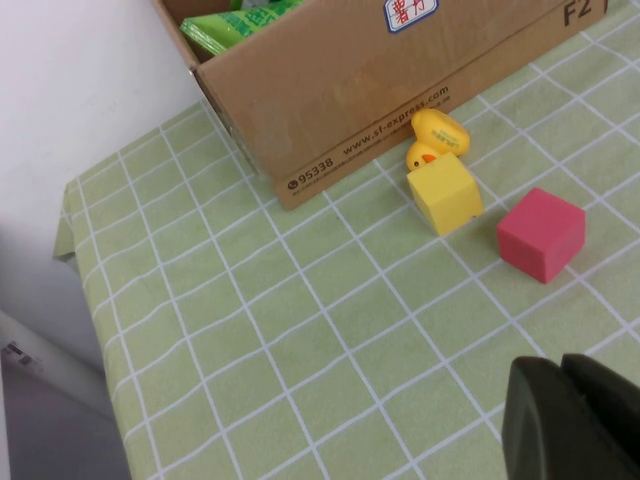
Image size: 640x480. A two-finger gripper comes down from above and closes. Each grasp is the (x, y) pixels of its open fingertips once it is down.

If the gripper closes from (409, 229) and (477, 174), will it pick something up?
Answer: Yes

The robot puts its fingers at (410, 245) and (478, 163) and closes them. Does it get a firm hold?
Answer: Yes

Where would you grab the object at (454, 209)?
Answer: [[410, 221], [483, 184]]

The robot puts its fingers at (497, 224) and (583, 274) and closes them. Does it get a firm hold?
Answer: Yes

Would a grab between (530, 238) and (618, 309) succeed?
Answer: No

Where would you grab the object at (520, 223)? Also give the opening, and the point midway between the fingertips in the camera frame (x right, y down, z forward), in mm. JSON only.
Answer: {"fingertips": [[491, 213], [611, 264]], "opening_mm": 85, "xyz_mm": [154, -7, 403]}

